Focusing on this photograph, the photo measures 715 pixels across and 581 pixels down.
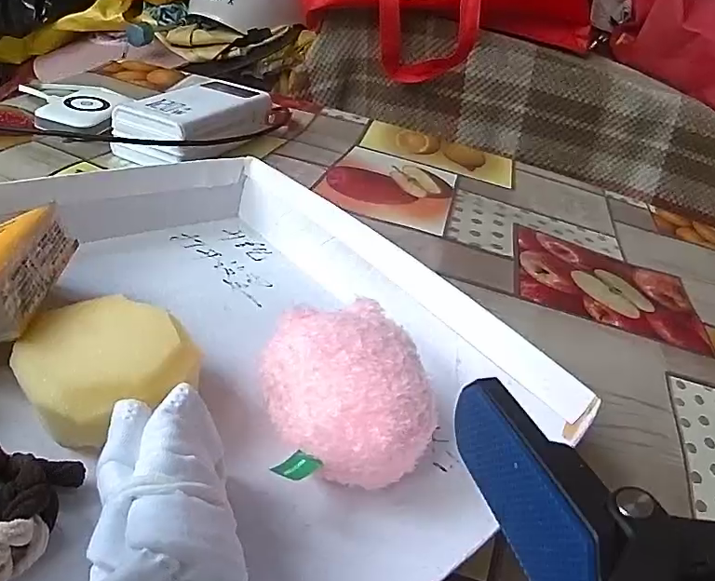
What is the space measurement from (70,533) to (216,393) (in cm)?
8.6

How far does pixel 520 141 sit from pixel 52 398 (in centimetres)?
64.7

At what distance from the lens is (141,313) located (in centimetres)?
20.7

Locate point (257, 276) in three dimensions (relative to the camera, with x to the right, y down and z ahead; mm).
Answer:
(-53, -7, 302)

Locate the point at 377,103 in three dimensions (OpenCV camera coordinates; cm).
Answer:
(3.2, -23.9, 72.2)

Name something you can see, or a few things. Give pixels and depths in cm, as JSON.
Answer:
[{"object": "white tray", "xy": [530, 376], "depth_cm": 23.6}, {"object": "yellow sponge", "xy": [101, 358], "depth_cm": 18.4}, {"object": "folded white cloth", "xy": [171, 544], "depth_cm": 12.4}, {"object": "yellow tissue pack", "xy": [13, 269], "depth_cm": 18.6}, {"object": "pink fluffy ball", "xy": [348, 404], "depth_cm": 18.7}]

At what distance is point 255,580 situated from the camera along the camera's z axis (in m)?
0.16

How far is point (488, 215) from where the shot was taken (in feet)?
1.51

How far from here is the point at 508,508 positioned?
9.7cm

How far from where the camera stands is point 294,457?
0.614ft

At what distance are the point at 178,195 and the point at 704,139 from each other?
62.0cm

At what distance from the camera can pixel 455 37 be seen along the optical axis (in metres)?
0.65

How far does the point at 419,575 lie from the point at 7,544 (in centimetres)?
12.8

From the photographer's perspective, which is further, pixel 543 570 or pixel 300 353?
pixel 300 353

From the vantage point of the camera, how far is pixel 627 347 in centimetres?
33.4

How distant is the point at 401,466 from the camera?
0.19 meters

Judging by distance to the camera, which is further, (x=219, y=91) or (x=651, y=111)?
(x=651, y=111)

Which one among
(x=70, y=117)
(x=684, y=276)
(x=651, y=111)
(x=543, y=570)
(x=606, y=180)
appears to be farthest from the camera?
(x=606, y=180)
